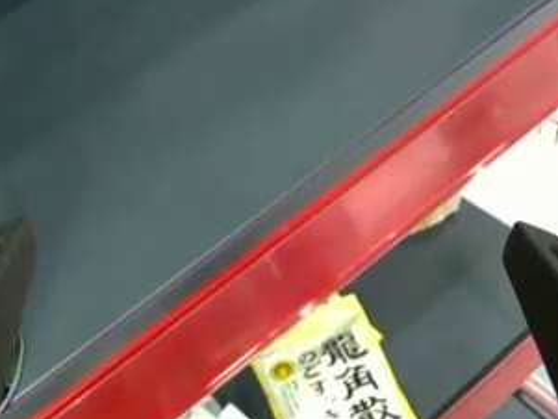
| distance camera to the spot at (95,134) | 314 mm |
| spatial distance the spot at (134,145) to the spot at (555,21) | 204 mm |
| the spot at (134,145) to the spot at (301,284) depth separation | 42 mm |
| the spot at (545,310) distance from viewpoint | 113 mm |
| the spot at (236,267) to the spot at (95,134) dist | 124 mm |
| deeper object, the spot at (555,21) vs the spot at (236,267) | the spot at (555,21) |
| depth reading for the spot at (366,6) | 333 mm |
